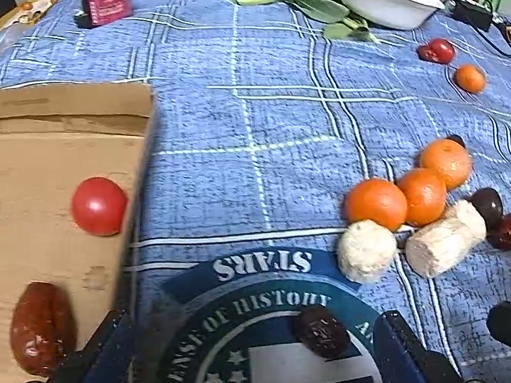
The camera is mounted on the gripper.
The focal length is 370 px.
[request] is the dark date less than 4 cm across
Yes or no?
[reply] yes
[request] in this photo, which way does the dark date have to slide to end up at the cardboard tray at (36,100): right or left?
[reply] left
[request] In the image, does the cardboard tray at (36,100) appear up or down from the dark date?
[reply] up
